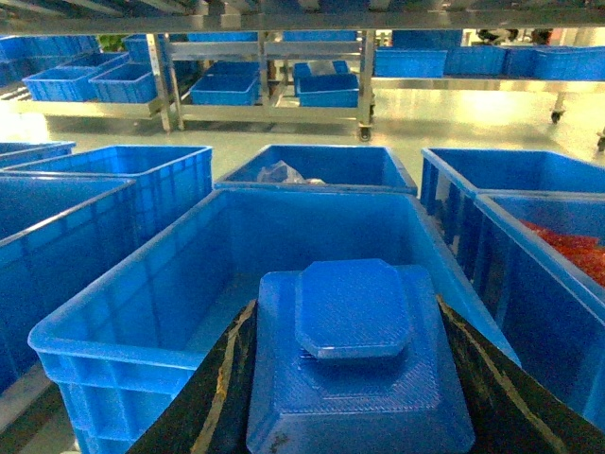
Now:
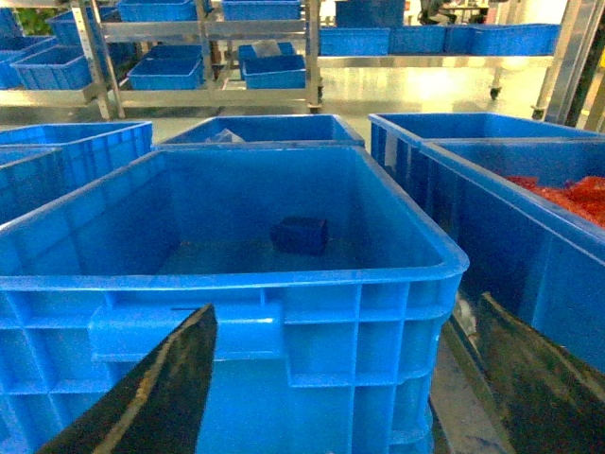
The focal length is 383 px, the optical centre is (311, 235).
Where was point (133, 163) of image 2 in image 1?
[200, 205]
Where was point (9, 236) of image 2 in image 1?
[102, 292]
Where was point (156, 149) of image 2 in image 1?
[219, 187]
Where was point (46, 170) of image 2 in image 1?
[122, 201]
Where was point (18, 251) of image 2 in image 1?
[108, 303]
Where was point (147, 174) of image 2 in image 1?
[211, 214]
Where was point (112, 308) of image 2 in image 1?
hidden
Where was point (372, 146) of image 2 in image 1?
[424, 181]
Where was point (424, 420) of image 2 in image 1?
out of view
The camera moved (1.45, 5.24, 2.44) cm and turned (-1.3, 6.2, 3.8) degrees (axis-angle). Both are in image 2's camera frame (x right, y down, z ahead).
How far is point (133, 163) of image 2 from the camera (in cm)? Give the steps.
In image 1: (200, 205)
Lens distortion: small
Corrected for the turn = (200, 205) rotated by (1.3, -6.2, -3.8) degrees = (151, 204)
Parallax in y = 204 - 163 = 41 px
Pixels from centre = 204 - 235 = -31 px
Depth = (focal length * move down - pixels from centre * move ahead) / parallax = (383 * 5.24 - (-31) * 2.44) / 41 = (2006.92 - (-75.64)) / 41 = 2082.56 / 41 = 50.8 cm
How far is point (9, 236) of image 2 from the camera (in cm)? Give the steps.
In image 1: (102, 292)
Lens distortion: small
Corrected for the turn = (102, 292) rotated by (1.3, -6.2, -3.8) degrees = (50, 303)
Parallax in y = 303 - 236 = 67 px
Pixels from centre = 303 - 235 = 68 px
Depth = (focal length * move down - pixels from centre * move ahead) / parallax = (383 * 5.24 - 68 * 2.44) / 67 = (2006.92 - 165.92) / 67 = 1841 / 67 = 27.5 cm
